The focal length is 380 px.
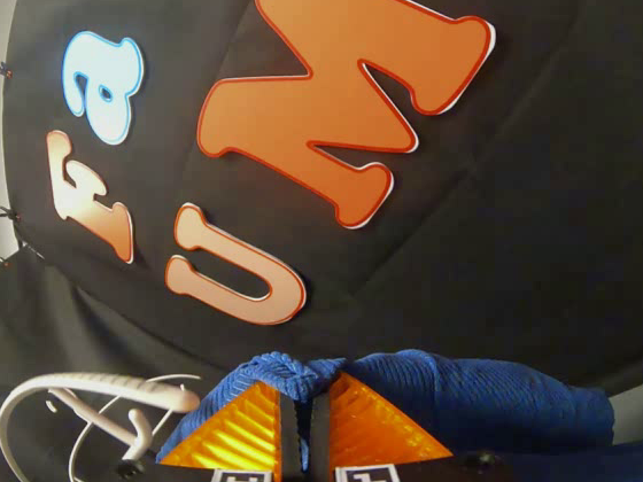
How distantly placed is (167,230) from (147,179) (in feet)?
0.421

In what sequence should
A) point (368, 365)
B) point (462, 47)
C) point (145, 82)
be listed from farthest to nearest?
point (145, 82)
point (462, 47)
point (368, 365)

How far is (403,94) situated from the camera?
16.90 inches

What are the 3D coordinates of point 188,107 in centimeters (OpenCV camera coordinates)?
(-21.4, -24.3, 52.8)

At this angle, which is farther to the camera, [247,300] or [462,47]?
[247,300]

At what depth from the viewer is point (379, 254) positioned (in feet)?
1.952

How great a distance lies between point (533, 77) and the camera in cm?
35.7

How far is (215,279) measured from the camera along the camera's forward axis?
76.1cm

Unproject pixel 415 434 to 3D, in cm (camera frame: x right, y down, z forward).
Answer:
(3.0, 6.9, 9.7)

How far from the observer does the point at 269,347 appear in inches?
33.14

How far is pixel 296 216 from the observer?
594 millimetres

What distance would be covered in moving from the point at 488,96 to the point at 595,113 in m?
0.156

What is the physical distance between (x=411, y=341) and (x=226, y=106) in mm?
599

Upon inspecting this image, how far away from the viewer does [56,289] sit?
990 mm

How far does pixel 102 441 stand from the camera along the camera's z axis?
69.7 centimetres

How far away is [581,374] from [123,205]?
3.743 feet

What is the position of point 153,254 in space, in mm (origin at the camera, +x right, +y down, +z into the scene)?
(-381, 41, 774)

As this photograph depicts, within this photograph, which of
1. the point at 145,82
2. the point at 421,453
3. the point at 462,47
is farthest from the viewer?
the point at 145,82

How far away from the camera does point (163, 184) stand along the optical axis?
642 mm

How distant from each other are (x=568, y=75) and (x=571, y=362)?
2.141 ft

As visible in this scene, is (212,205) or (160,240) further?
(160,240)

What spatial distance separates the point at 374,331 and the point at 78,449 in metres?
0.833

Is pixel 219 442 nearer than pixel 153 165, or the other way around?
pixel 219 442
